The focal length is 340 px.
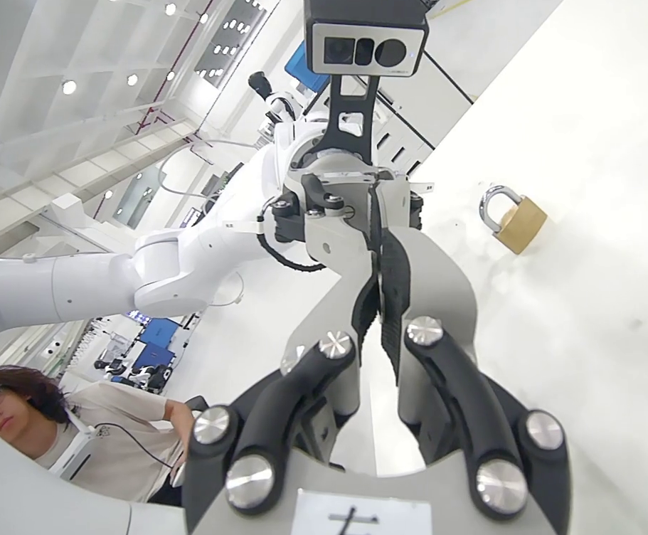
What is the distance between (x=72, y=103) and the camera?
4.338 m

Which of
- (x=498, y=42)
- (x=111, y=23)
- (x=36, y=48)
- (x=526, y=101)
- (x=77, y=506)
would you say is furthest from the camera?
(x=111, y=23)

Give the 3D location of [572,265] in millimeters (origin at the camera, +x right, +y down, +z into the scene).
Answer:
(185, -1, 230)

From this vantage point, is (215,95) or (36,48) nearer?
(36,48)

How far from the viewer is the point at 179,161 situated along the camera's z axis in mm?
5613

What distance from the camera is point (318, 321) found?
98 millimetres

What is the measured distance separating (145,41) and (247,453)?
614.6 cm

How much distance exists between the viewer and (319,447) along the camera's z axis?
0.083 metres

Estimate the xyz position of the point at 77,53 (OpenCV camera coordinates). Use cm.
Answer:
(-281.0, -243.2, 384.9)

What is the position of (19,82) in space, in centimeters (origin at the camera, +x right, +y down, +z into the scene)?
(-310.5, -186.9, 344.1)

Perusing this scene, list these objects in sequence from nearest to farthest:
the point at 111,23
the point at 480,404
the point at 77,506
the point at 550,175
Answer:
the point at 480,404 < the point at 550,175 < the point at 77,506 < the point at 111,23

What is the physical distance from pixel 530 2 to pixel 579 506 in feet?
10.787

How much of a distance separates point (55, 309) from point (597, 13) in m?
0.756

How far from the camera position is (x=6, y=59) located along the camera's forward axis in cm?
302.8

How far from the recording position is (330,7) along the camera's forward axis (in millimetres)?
165

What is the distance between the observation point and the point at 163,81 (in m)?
5.494

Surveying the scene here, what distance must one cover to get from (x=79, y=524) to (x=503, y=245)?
1.547 feet

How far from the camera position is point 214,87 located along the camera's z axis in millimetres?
5577

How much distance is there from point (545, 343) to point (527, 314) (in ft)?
0.101

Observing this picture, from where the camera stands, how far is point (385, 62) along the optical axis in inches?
7.29

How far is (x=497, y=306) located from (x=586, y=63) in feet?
0.979

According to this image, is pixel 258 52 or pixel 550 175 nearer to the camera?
pixel 550 175

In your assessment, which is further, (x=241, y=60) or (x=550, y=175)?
(x=241, y=60)
